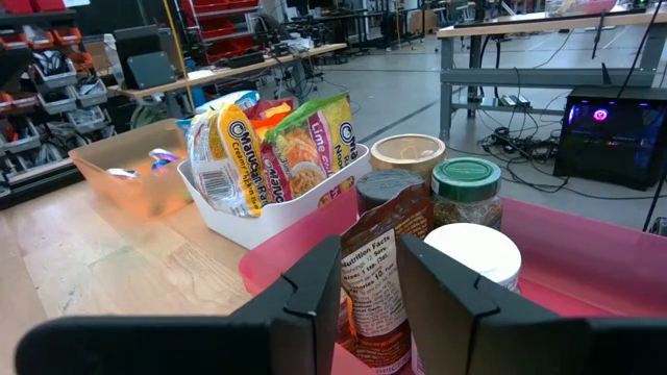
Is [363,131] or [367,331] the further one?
[363,131]

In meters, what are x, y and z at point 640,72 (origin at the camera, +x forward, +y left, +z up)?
(1.764, -1.617, 0.624)

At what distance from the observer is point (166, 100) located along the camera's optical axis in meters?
2.458

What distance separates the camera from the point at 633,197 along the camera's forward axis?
5.669 ft

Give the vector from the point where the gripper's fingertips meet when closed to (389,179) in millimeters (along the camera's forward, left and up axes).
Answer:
(113, -25, 25)

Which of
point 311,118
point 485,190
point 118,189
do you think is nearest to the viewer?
point 485,190

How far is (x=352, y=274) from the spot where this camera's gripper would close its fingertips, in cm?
6.9

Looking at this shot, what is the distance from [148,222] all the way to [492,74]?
2.425 metres

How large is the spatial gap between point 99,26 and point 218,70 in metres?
2.517

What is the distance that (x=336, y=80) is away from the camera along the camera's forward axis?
16.757 ft

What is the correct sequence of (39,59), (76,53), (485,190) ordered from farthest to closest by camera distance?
(76,53), (39,59), (485,190)

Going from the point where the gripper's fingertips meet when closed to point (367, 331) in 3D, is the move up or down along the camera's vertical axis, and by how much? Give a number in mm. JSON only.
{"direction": "down", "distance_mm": 61}

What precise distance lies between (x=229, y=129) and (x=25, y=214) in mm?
461

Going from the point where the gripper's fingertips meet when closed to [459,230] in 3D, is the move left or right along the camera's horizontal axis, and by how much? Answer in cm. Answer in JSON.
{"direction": "right", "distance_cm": 5.1}

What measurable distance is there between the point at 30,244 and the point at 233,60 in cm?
234.5

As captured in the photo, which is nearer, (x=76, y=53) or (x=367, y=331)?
(x=367, y=331)

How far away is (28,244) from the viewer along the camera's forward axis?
16.96 inches

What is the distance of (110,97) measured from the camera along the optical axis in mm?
2114

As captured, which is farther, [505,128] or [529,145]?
[505,128]

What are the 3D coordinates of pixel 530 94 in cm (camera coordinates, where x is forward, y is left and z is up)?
(237.2, -139.3, 68.2)

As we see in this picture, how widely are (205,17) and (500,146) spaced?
14.856 ft

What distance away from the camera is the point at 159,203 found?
44.6 centimetres

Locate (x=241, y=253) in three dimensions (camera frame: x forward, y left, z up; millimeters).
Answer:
(357, 100, -67)

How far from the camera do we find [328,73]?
5313 mm

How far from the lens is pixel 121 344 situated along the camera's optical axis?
0.115 feet

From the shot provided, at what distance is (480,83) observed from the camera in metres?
2.372

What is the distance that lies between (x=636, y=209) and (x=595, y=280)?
1906 mm
